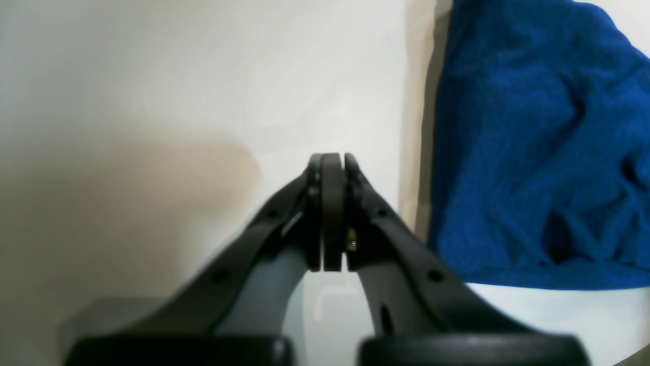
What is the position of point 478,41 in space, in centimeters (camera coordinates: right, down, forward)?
(9.2, -8.9, 17.0)

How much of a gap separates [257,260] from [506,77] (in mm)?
183

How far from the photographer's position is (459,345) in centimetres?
3.9

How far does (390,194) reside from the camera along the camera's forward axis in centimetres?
16.4

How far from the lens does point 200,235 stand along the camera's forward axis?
0.468 feet

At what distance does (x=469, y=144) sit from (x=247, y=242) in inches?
5.69

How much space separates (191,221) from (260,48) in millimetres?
102

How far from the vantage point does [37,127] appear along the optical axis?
5.16 inches

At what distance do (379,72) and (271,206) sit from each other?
0.391ft

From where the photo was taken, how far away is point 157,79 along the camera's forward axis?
0.143 m

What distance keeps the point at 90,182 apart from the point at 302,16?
144 millimetres

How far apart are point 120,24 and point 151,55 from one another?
21mm

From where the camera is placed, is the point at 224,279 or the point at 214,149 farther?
the point at 214,149

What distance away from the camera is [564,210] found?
0.178 meters

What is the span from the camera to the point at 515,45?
17.1 cm

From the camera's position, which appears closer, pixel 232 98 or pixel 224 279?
pixel 224 279

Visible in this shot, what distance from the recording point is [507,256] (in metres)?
0.173

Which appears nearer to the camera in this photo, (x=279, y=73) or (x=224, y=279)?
(x=224, y=279)

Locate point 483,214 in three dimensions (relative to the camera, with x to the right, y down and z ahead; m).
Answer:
(0.094, 0.017, 0.169)

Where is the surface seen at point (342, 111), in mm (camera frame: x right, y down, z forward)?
(7, -44, 162)

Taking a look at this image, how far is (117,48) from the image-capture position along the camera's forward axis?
140mm
